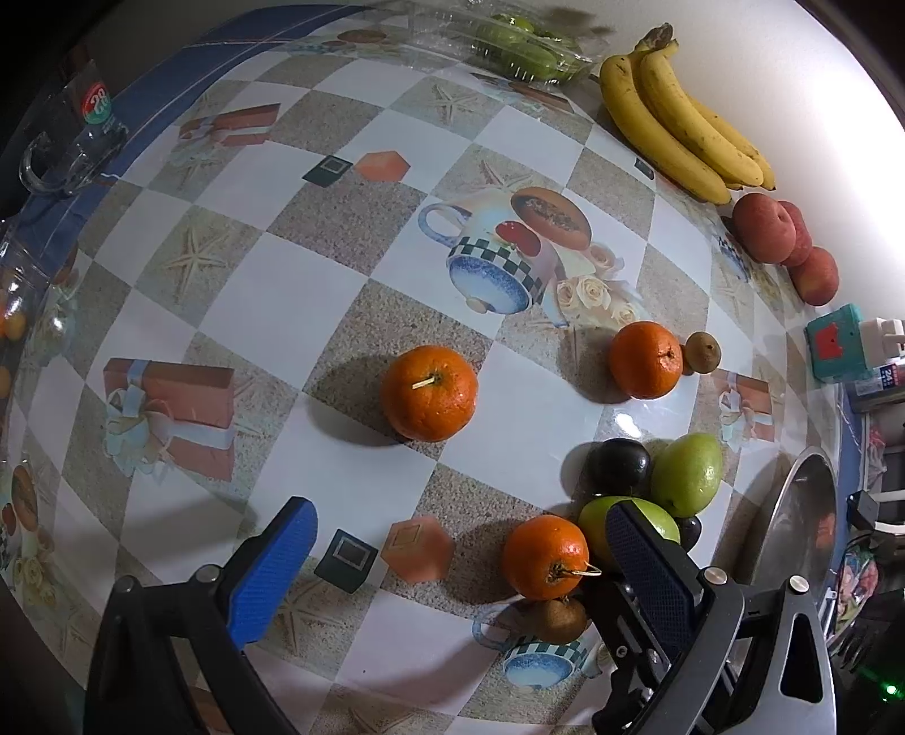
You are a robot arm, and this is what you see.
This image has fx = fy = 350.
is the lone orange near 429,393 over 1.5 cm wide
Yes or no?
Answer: yes
